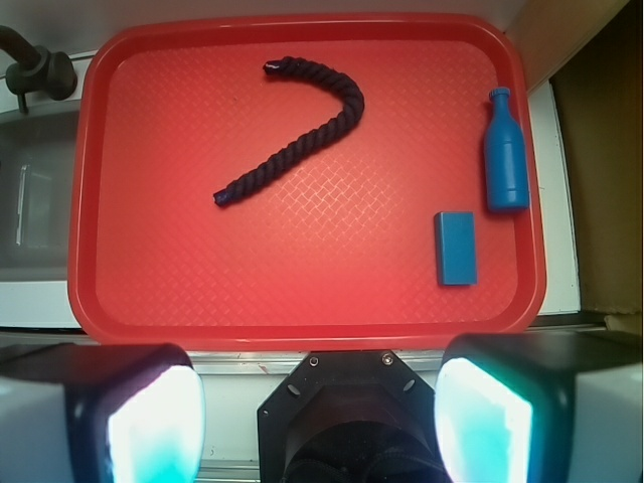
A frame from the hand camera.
In camera coordinates, the spot at (351, 202) has a depth of 30.5 cm.
The distance between the lens and the blue block at (455, 249) is 28.7 cm.
The camera's distance to the tray at (301, 331) comes out to 28.5 cm.
The camera's distance to the spot at (348, 350) comes out to 27.2 cm.
The distance of the blue block at (455, 249) from the tray at (301, 331) is about 15.2 cm.
